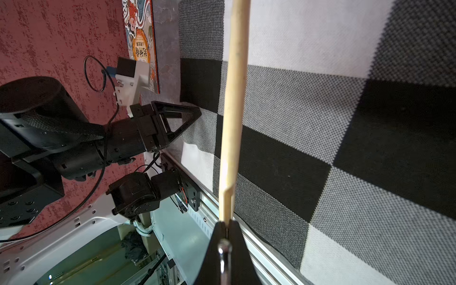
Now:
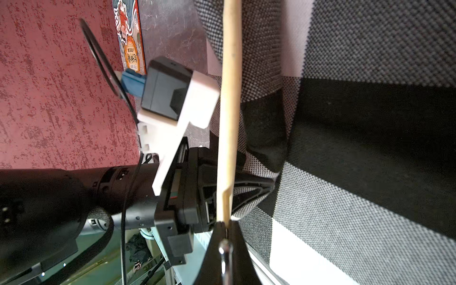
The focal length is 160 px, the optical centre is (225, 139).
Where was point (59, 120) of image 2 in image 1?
hidden
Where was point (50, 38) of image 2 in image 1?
[54, 29]
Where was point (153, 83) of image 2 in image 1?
moved
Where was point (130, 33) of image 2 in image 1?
[140, 26]
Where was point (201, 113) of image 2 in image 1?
moved
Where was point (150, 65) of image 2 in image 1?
moved
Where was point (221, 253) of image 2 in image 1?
on the gripper
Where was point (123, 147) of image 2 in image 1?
hidden
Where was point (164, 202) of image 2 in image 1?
moved
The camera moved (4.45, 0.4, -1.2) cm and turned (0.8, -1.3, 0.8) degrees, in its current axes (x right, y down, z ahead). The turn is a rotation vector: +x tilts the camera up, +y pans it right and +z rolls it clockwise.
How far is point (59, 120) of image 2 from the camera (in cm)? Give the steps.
Match in image 1: hidden, so can't triangulate
Depth ~ 49.3 cm
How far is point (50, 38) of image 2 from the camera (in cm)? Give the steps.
Match in image 1: (54, 29)
Lens distortion: small, but non-square pixels can throw off triangulation
Depth ~ 43.0 cm
